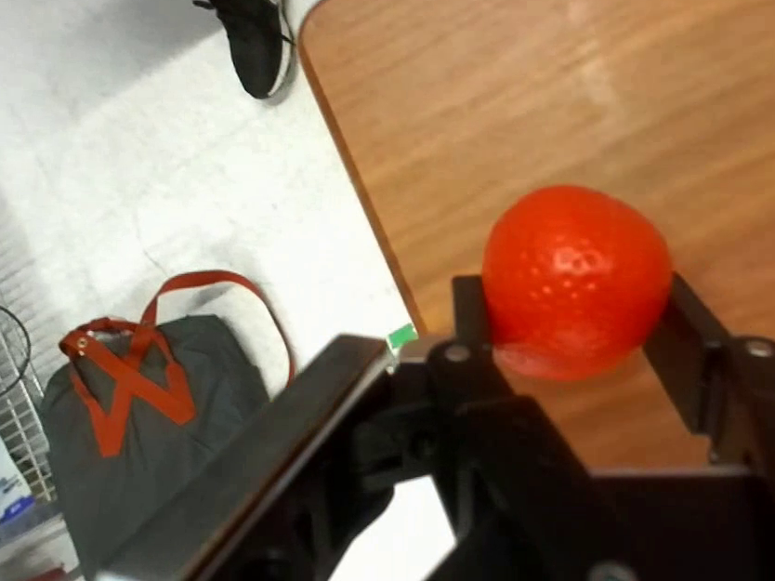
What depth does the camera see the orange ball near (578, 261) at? 14.3 centimetres or so.
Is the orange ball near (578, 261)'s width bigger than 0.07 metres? no
